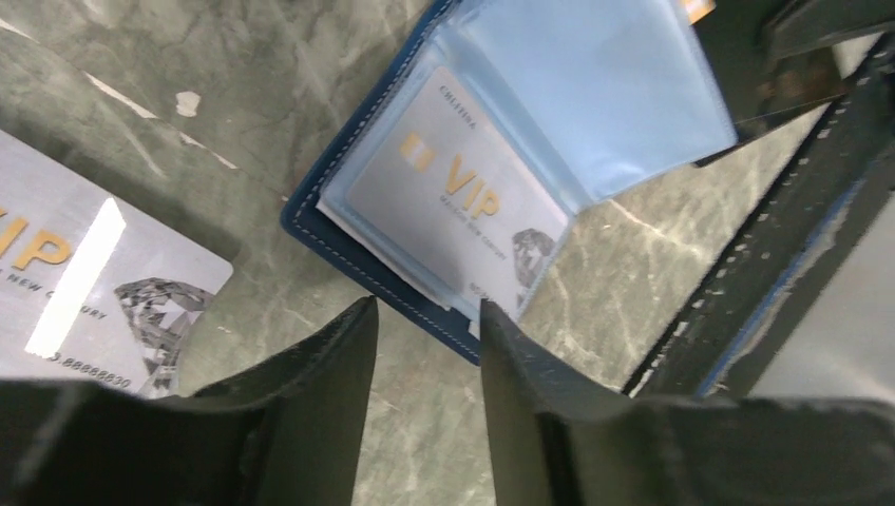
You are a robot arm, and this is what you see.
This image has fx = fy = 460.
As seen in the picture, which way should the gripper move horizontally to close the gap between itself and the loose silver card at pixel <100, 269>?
Left.
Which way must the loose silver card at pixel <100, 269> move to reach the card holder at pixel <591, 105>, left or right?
Right.
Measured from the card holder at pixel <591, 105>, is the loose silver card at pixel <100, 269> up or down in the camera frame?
Down.
